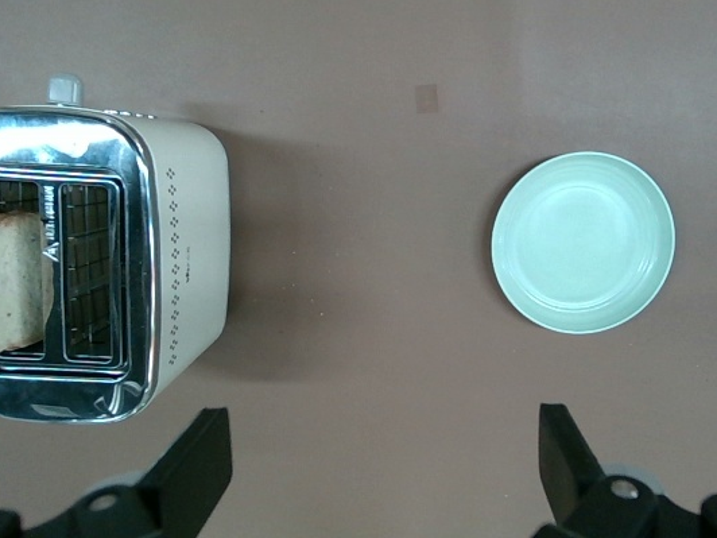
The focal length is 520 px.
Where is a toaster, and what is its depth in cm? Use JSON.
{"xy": [124, 188], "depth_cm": 38.5}
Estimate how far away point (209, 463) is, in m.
0.136
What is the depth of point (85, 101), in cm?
55.6
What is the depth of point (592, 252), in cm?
57.8
